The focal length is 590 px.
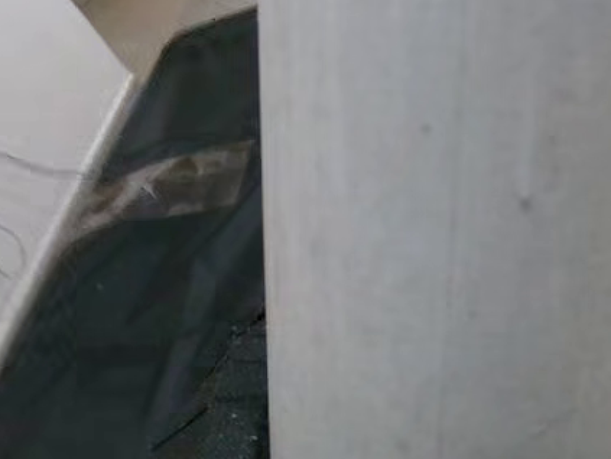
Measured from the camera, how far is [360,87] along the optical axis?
51 mm

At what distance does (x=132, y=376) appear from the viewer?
0.351 metres

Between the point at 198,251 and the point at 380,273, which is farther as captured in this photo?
the point at 198,251

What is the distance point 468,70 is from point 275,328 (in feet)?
0.102

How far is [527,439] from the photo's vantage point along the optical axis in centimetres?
5.2

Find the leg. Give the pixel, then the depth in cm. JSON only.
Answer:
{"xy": [457, 251], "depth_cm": 5.0}

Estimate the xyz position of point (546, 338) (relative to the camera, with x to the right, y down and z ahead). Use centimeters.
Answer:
(2.2, 1.0, 5.1)

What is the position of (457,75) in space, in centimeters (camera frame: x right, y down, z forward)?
(1.3, -1.3, 4.8)

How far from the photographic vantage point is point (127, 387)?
1.135ft

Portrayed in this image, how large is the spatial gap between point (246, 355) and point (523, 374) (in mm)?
38

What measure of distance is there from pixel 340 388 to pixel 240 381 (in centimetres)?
2.3

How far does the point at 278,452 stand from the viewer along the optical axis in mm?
62

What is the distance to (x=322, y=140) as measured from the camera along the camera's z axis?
0.176 ft

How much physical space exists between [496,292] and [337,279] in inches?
0.56

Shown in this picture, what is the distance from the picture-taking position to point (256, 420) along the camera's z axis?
0.068 metres

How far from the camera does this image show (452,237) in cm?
5.0
